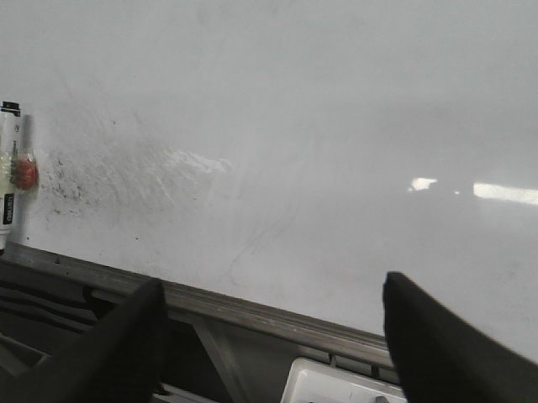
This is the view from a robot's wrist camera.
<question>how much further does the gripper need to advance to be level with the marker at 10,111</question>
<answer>Roughly 27.3 cm</answer>
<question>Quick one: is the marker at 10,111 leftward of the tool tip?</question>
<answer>Yes</answer>
